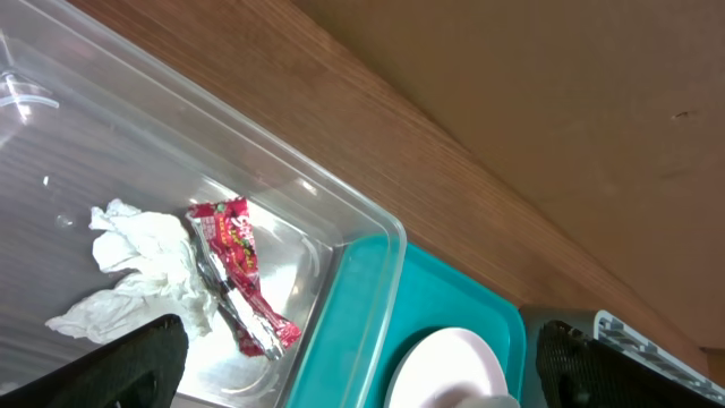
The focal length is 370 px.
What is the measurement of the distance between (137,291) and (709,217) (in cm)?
66.0

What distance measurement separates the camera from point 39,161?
0.848ft

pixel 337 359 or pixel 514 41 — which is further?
pixel 514 41

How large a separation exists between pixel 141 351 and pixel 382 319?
0.21 m

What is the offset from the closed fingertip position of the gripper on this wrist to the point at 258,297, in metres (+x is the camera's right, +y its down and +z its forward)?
(-0.081, 0.039, 0.194)

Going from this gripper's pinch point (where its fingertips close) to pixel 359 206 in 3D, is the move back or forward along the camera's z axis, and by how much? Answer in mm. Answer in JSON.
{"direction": "forward", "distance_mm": 198}

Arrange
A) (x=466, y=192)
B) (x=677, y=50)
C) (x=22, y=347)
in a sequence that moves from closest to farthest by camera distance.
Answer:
(x=22, y=347)
(x=677, y=50)
(x=466, y=192)

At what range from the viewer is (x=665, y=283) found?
654mm

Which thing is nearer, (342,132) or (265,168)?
(265,168)

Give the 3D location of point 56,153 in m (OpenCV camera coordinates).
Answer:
(-0.224, -0.037, 0.265)

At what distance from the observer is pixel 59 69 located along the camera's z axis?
265 mm

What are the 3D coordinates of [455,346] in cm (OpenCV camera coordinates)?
(10.8, 16.4, 42.7)

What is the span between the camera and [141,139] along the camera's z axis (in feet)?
0.97

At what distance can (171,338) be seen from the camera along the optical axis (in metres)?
0.09

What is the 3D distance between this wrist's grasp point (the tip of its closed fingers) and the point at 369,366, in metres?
0.18

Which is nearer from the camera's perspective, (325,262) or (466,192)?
(325,262)

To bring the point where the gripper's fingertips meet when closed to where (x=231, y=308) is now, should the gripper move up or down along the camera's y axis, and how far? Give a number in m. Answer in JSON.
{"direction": "down", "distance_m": 0.045}

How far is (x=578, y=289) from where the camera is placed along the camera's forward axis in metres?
0.62

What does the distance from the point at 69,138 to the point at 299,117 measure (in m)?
0.20

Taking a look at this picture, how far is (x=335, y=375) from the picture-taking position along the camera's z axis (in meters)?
0.28

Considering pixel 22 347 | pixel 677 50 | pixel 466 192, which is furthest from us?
pixel 466 192

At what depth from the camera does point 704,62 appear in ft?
1.06

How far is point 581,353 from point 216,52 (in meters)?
0.38

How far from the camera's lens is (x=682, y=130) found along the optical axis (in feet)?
1.27

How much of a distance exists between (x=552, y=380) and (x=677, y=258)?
0.67 m

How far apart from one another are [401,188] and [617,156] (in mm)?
270

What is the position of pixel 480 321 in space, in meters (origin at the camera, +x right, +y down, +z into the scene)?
(0.150, 0.149, 0.470)
